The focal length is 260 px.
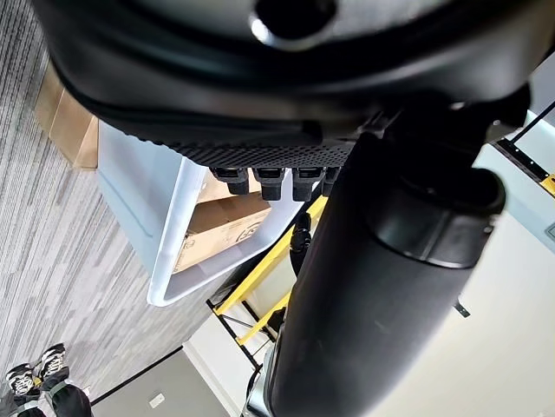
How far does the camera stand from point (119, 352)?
1879 millimetres

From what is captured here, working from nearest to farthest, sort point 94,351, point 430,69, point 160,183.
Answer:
1. point 430,69
2. point 160,183
3. point 94,351

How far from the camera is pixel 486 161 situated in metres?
1.939

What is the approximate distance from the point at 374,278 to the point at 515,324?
2505 mm

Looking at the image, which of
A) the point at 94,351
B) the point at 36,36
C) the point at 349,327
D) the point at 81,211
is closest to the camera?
the point at 349,327

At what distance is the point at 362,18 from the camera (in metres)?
0.042

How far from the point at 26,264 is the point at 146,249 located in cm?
67.4

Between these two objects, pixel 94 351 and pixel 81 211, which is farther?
pixel 94 351

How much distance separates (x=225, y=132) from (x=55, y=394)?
6.334ft

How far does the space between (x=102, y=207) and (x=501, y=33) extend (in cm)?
107.4

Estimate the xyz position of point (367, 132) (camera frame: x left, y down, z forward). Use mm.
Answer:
(-18, -20, 60)

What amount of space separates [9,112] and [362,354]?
0.820 m

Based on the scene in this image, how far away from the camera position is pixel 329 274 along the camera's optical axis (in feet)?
0.225

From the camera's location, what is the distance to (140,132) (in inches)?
2.56

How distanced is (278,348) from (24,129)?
81.6 cm

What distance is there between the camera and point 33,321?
104.9 centimetres

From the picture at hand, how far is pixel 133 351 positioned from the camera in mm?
2080

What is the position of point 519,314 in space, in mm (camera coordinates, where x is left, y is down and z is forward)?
(-1623, 683, 1841)

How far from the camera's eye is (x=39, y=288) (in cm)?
94.8

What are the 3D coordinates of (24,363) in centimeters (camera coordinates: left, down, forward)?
(126.3, 69.1, 121.2)

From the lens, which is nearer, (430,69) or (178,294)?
(430,69)

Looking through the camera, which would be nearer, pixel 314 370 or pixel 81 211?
pixel 314 370

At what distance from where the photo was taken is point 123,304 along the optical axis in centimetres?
144.5
